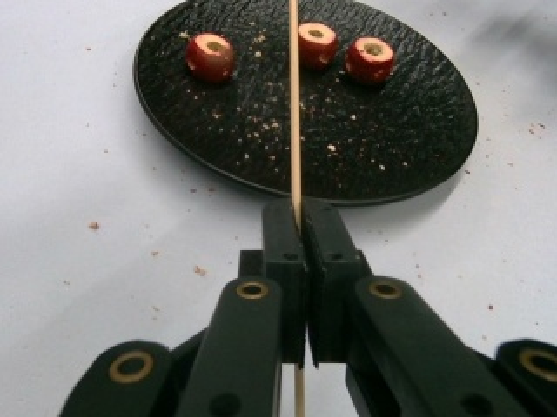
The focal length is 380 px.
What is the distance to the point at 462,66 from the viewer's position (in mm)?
309

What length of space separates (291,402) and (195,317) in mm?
50

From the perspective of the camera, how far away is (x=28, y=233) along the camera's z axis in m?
0.164

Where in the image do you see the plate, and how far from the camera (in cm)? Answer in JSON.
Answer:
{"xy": [413, 146], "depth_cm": 21.9}

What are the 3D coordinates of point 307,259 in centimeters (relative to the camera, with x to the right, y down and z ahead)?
(0.7, 1.2, 9.0)

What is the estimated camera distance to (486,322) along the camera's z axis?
177mm

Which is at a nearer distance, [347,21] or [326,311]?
[326,311]

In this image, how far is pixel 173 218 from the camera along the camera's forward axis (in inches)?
7.16

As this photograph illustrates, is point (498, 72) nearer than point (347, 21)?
No

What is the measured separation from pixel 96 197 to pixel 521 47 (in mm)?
371

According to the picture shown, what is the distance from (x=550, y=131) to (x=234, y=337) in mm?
303

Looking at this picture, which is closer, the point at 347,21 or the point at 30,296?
the point at 30,296

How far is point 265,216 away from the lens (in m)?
0.099

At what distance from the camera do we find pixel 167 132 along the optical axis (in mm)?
182

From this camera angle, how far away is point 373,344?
6.3cm

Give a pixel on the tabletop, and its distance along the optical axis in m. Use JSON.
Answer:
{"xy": [11, 174], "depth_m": 0.181}

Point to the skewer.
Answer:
(293,105)

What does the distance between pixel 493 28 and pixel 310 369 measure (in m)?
0.362

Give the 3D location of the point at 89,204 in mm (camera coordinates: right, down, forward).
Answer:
(-92, -2, 178)

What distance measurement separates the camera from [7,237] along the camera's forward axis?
0.530 feet
